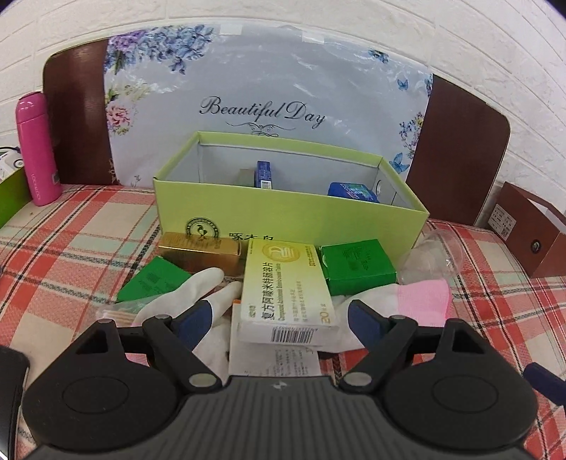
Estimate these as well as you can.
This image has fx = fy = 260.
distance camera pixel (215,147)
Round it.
35 centimeters
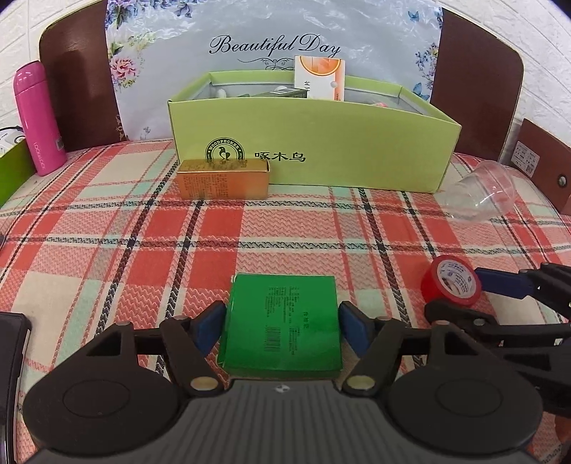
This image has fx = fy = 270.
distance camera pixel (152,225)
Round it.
21 centimeters
